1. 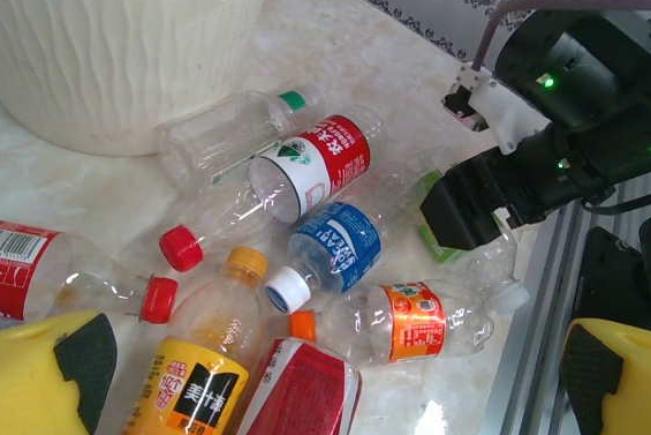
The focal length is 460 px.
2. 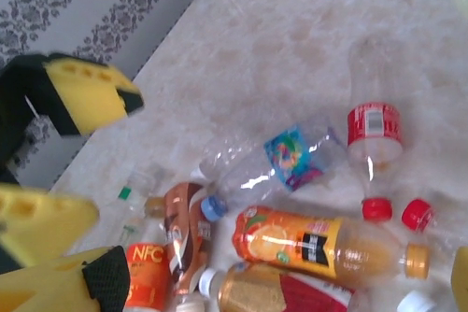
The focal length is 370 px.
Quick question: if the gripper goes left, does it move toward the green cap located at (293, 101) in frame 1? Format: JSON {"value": true}
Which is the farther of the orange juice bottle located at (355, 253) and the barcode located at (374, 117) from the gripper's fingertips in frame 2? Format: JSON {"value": "barcode"}
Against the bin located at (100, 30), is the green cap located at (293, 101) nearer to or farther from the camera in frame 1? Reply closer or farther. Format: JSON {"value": "farther"}
